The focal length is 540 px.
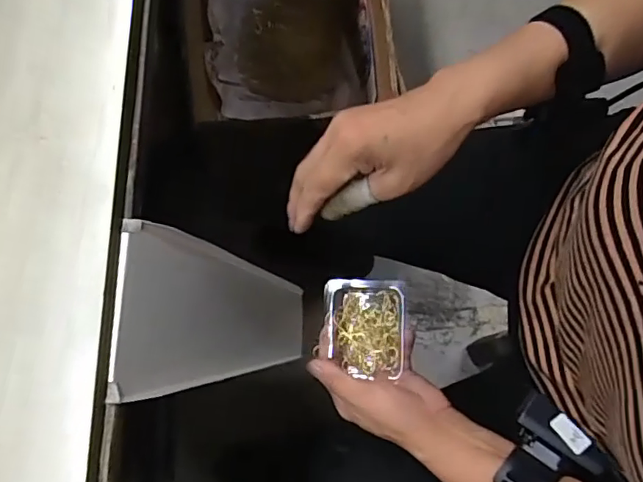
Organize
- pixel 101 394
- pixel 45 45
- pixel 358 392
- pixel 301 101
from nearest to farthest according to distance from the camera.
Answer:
pixel 101 394 → pixel 45 45 → pixel 358 392 → pixel 301 101

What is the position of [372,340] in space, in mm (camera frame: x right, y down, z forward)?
(46, 89, 479)

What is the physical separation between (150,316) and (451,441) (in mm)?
247

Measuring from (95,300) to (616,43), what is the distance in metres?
0.389

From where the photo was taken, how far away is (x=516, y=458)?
405mm

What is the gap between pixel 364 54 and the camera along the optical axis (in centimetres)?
101.5

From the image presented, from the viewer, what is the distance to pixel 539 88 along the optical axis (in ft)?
1.224

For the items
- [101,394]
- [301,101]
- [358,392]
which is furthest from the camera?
[301,101]

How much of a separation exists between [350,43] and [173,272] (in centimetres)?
78.8

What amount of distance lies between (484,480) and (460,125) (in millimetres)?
259

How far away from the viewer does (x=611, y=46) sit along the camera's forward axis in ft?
1.226

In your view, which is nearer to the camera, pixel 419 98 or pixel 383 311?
pixel 419 98

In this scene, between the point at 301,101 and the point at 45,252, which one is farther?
the point at 301,101

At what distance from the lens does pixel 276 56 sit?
106.8 centimetres

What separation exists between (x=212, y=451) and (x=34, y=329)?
0.676 metres

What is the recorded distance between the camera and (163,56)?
807 mm

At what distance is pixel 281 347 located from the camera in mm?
435

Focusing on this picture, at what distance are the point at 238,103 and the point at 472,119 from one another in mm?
768

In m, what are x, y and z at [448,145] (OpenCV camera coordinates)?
(0.083, -0.063, 0.352)

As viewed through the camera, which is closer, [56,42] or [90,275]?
[90,275]

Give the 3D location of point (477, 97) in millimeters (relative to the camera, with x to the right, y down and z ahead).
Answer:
(102, -94, 352)

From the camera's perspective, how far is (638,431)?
283mm

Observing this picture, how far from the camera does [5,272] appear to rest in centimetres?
34.1
